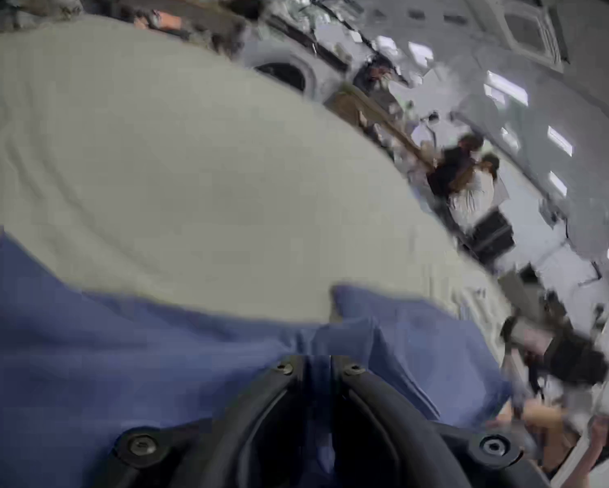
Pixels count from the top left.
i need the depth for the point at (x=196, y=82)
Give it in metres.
Approximately 0.29 m.
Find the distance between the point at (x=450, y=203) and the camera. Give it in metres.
Approximately 1.59 m.
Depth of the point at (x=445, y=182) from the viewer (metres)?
About 1.45 m from the camera.
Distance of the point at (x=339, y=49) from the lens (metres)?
That's 1.07 m.
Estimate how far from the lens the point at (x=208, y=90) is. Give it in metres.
Its depth is about 0.29 m.
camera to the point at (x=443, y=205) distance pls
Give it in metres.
1.62 m or so.
